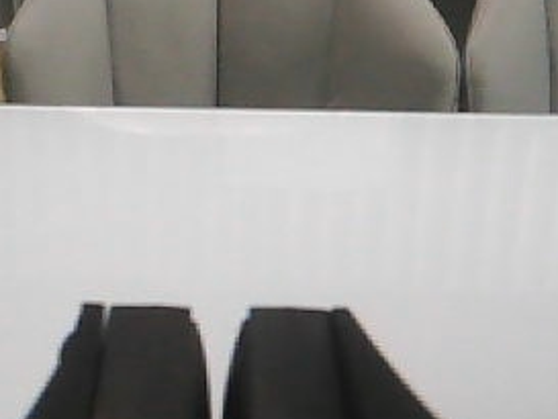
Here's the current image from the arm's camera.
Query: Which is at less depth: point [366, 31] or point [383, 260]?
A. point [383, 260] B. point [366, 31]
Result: A
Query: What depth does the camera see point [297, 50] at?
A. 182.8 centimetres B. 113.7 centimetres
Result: B
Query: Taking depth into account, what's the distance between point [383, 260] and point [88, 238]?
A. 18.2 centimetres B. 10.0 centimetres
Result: A
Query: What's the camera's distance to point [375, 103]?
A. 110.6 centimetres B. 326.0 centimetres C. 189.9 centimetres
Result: A
